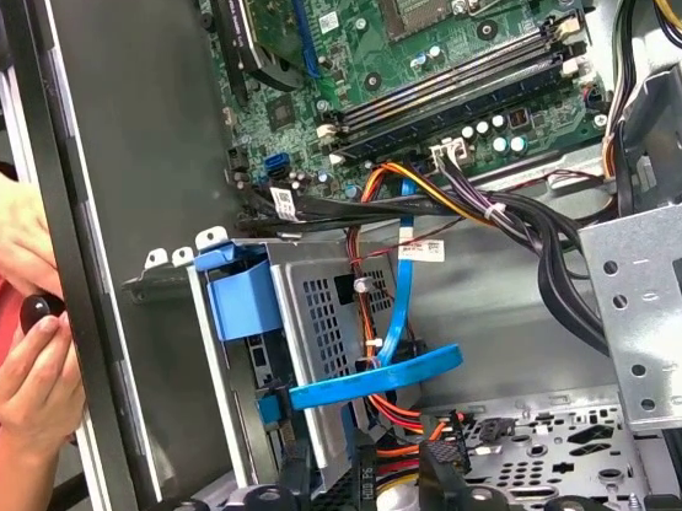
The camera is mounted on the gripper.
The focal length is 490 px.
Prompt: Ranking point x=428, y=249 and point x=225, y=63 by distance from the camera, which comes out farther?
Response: point x=225, y=63

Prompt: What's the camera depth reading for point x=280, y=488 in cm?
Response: 11.8

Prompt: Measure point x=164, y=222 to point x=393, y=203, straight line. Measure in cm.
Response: 13.5

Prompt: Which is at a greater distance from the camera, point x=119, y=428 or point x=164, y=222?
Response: point x=164, y=222

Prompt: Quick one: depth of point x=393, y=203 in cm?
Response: 26.3

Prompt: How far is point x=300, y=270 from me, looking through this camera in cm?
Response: 22.6

